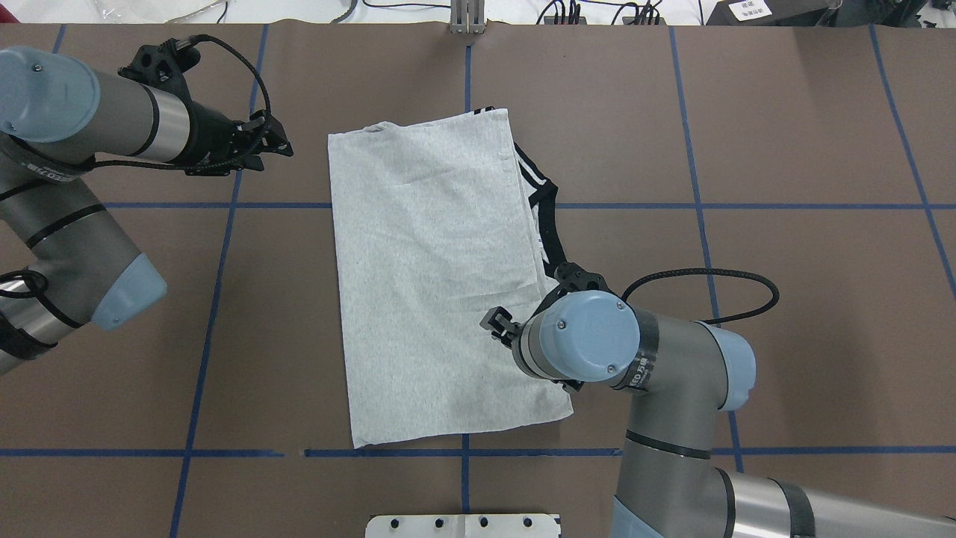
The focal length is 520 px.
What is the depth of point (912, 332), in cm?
82.8
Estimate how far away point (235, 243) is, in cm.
86.5
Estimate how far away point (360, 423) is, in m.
0.757
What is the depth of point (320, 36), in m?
1.025
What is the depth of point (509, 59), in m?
1.017
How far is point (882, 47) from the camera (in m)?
1.030
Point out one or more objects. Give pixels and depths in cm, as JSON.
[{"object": "aluminium frame post", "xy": [466, 16], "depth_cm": 99.3}]
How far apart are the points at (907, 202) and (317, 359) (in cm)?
103.2
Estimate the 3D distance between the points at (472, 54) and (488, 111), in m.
0.161
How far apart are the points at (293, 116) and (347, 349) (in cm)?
45.6
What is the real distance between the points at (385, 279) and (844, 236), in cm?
77.8
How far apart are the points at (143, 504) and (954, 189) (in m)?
1.411
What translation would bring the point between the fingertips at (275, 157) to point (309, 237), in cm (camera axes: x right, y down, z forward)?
0.6, 10.7, 13.2
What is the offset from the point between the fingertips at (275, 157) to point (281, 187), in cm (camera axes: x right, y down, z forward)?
-5.3, 1.9, 16.1
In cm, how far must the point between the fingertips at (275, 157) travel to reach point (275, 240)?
17.5
